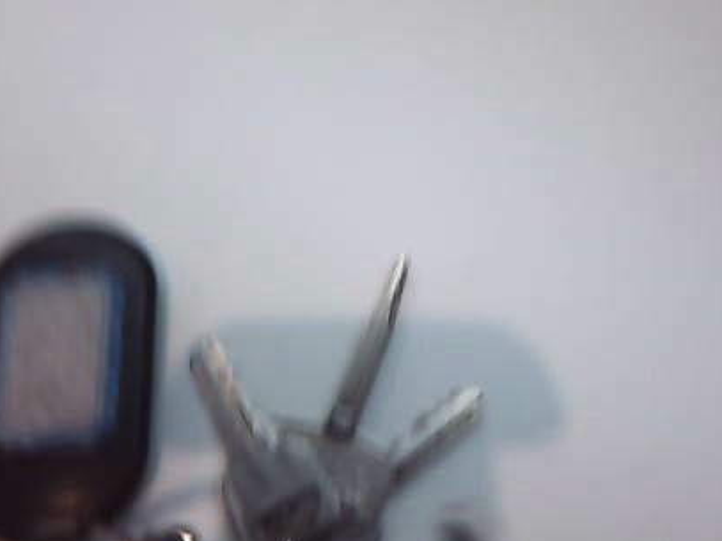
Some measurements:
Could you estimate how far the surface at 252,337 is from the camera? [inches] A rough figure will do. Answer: 7 in.
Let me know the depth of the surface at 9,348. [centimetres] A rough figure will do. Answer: 16 cm.
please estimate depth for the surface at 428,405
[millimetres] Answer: 180 mm.
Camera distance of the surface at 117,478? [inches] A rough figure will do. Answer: 6 in.
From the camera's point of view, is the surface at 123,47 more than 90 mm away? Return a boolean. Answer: True
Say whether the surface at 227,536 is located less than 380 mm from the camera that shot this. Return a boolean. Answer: True
